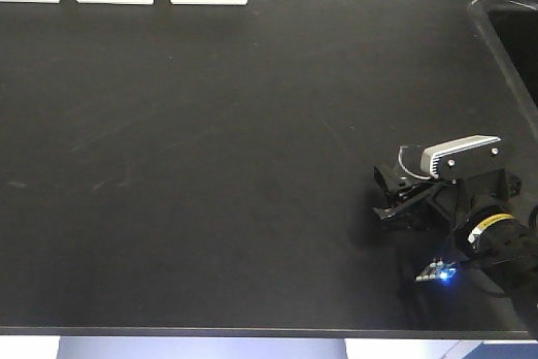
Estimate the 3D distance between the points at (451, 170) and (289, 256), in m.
0.194
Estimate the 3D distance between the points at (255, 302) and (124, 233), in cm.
16.6
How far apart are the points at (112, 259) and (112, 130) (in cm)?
18.9
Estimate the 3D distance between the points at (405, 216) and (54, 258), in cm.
38.5
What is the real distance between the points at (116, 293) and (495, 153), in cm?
40.2
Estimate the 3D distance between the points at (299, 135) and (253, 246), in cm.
17.7
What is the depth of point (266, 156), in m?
0.659
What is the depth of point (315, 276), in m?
0.549
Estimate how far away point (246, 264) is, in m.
0.559
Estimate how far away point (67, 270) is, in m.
0.555
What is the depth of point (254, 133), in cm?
67.9
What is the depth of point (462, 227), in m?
0.480
